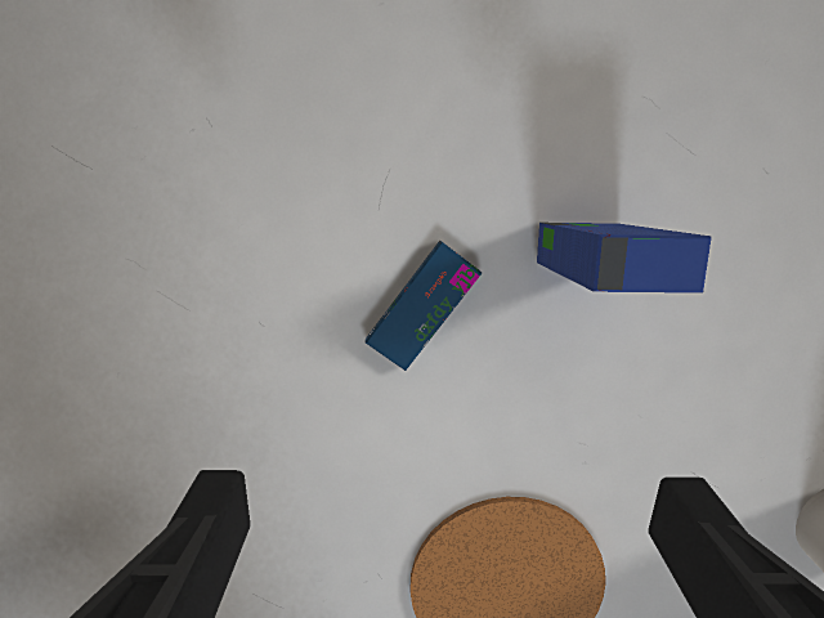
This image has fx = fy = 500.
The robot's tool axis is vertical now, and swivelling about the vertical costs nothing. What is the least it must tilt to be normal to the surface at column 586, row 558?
roughly 0°
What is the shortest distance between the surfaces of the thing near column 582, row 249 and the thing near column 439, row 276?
roughly 2.5 cm
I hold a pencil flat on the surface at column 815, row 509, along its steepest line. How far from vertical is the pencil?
roughly 6°
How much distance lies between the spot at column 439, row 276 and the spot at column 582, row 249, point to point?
roughly 6.5 cm
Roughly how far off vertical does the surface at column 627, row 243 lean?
roughly 87°
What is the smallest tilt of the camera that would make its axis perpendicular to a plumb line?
roughly 77°
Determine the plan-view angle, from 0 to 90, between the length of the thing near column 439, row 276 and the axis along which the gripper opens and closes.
roughly 54°
